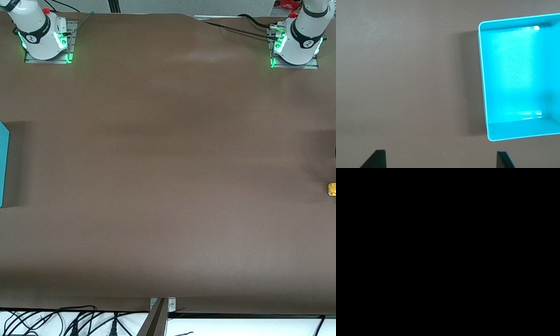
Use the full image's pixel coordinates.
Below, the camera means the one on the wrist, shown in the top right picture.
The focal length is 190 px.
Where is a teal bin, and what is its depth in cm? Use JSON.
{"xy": [528, 76], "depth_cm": 59.8}
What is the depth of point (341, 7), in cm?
55.8
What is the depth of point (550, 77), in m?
0.595
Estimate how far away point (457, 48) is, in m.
0.582
